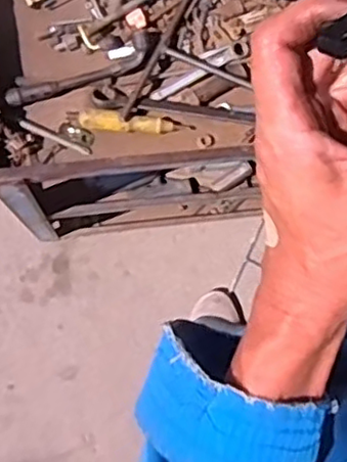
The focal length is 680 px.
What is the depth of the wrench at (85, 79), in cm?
75.0
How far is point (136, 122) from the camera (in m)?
0.741
